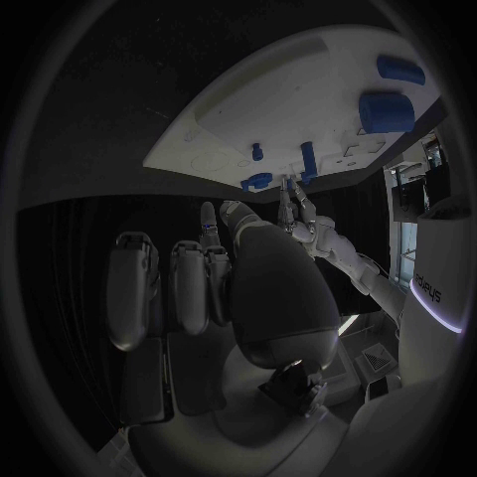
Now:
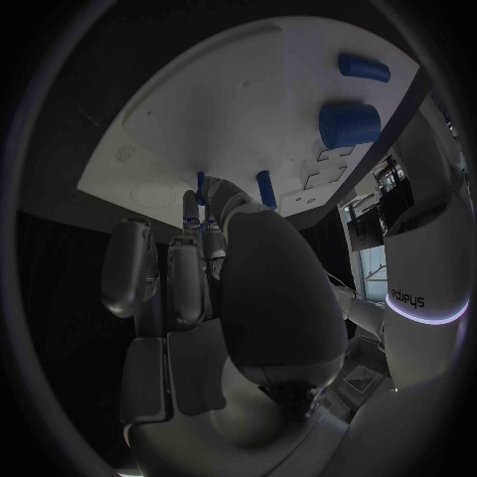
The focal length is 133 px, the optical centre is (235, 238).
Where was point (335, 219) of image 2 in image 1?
[379, 180]
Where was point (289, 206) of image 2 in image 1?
[330, 166]
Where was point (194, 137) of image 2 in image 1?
[253, 124]
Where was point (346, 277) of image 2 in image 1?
[382, 248]
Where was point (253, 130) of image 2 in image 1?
[301, 116]
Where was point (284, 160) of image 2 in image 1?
[326, 131]
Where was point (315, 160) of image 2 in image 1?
[355, 133]
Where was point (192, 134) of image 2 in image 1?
[252, 122]
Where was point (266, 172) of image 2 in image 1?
[310, 143]
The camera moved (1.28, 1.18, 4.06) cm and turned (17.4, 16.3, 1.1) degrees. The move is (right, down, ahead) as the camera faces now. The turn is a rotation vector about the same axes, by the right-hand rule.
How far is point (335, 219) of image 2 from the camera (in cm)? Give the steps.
Match in image 1: (379, 180)
Lens distortion: too large to triangulate
Depth ≈ 117.3 cm
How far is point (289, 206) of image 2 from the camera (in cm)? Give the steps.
Match in image 1: (330, 166)
Lens distortion: too large to triangulate
Depth ≈ 30.2 cm
